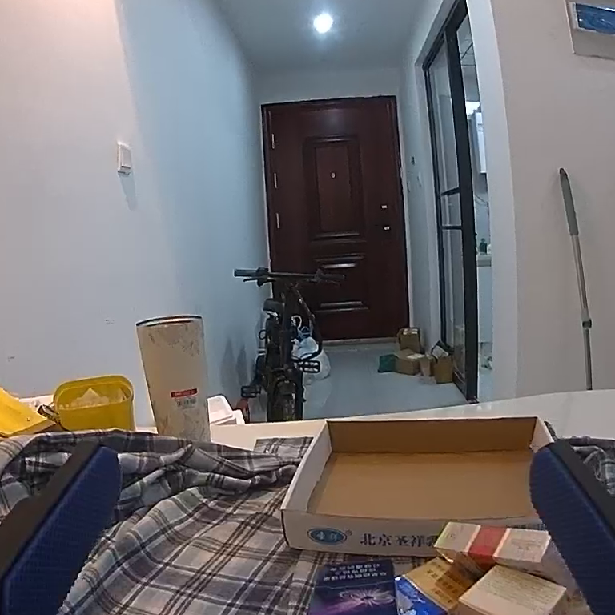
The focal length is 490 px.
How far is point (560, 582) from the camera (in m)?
0.236
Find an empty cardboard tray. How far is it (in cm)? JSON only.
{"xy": [426, 478], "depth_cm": 46.7}
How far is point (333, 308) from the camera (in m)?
4.420
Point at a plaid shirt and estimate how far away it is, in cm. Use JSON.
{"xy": [183, 553], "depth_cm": 36.6}
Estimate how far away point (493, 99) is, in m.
1.671
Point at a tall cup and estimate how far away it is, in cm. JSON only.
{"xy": [172, 378], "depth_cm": 55.3}
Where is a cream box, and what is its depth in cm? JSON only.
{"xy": [511, 599], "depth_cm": 22.5}
